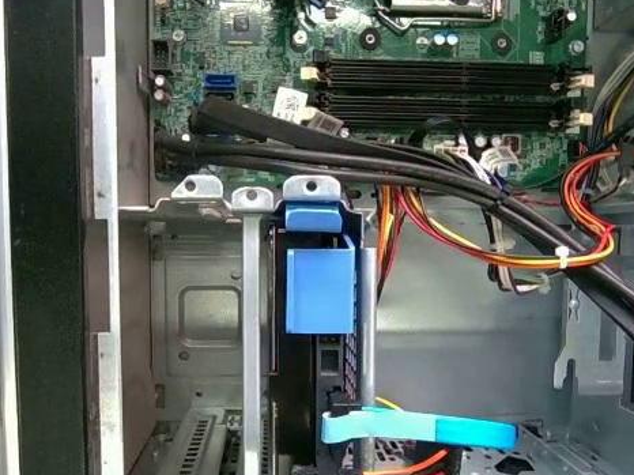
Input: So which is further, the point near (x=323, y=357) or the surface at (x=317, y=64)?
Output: The surface at (x=317, y=64)
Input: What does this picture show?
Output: It shows the inside of a computer case, with a green circuit board, bundles of cables, metal brackets and bright blue plastic parts.
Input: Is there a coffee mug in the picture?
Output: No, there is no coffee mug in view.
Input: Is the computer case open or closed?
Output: Open.
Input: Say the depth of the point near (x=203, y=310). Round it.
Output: 32 cm
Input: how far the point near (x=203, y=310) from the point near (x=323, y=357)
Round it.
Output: 16 cm
